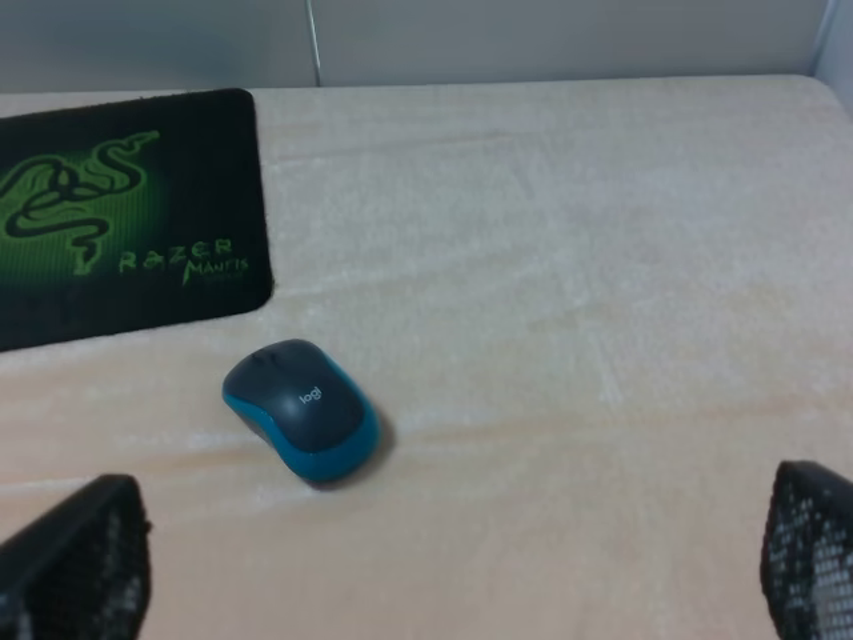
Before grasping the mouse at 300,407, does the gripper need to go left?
Yes.
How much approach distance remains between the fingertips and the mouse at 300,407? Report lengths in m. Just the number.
0.251
